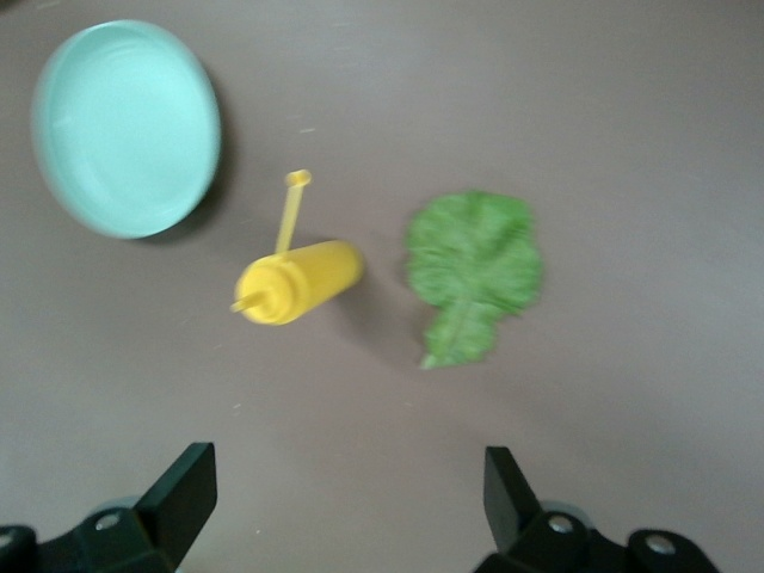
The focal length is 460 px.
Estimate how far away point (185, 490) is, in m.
0.127
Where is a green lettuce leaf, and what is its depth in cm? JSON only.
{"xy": [474, 269], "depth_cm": 40.9}
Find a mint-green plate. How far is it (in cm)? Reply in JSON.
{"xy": [125, 125], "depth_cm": 46.7}
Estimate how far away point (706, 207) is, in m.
0.367
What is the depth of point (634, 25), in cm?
35.7
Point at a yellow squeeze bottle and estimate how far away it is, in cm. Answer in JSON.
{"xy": [296, 282], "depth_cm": 30.9}
